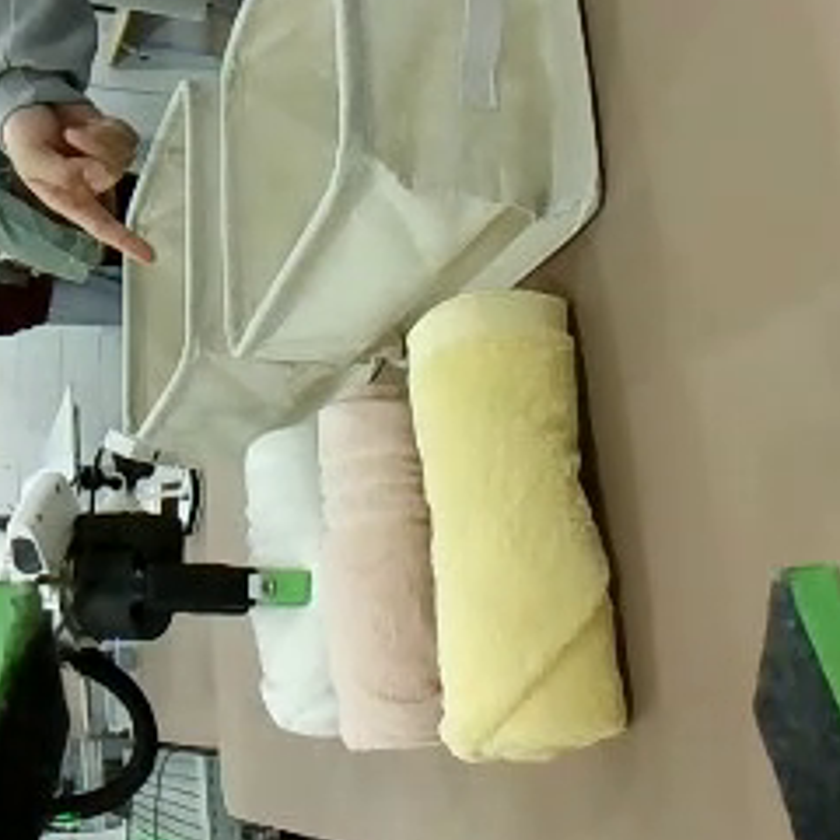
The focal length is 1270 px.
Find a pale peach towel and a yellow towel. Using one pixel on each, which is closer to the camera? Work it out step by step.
Pale peach towel: at (372, 582), depth: about 69.5 cm
Yellow towel: at (526, 621), depth: about 53.2 cm
Depths: 53.2 < 69.5
Closer: yellow towel
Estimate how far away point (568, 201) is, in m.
0.591
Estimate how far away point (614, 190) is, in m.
0.590
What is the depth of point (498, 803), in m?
0.656
